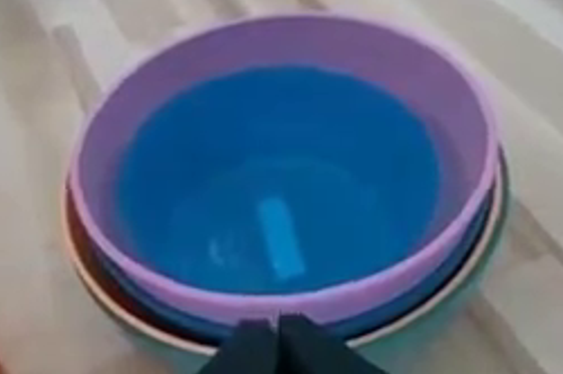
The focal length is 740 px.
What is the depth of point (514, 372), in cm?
28.4
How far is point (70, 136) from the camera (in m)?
0.442
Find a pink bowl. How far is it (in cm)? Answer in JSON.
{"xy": [447, 125], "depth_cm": 26.9}
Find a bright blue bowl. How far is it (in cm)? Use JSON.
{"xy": [266, 194], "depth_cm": 32.1}
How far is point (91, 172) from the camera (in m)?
0.274
